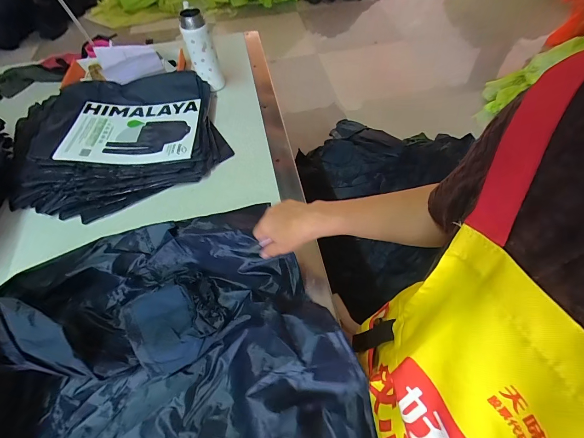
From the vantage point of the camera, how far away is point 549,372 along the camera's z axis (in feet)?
0.531

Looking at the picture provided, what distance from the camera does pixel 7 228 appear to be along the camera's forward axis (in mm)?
626

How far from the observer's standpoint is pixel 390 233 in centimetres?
40.6

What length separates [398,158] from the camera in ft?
3.129

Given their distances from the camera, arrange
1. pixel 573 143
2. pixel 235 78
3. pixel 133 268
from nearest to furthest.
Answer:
pixel 573 143 < pixel 133 268 < pixel 235 78

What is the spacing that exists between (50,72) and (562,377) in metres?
1.243

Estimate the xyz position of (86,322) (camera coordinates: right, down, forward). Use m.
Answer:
(-0.339, 0.171, 0.506)

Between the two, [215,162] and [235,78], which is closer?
[215,162]

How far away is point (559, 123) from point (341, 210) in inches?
10.32

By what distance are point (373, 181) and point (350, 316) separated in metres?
0.442

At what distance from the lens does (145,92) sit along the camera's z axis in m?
0.802

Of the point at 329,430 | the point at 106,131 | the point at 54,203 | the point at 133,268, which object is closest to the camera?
the point at 329,430

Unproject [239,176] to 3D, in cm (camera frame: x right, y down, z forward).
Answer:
(-11.7, -9.6, 67.1)

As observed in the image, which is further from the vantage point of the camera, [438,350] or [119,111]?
[119,111]

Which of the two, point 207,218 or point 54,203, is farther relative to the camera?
point 54,203

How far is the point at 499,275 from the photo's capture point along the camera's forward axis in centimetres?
18.3

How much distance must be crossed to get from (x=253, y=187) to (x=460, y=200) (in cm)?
47.6

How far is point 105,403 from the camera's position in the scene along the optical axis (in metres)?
0.434

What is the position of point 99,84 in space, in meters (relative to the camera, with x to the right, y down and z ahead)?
(-0.497, -0.349, 0.782)

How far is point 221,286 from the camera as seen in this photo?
20.35 inches

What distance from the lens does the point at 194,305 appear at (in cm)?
48.3

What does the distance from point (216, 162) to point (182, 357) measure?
16.13 inches
